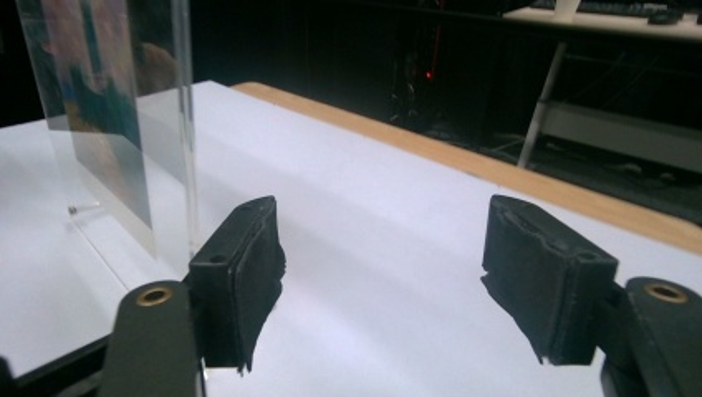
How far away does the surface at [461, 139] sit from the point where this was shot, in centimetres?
Around 191 centimeters.

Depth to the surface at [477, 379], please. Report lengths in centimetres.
Around 23 centimeters.

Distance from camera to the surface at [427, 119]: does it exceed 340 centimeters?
No.

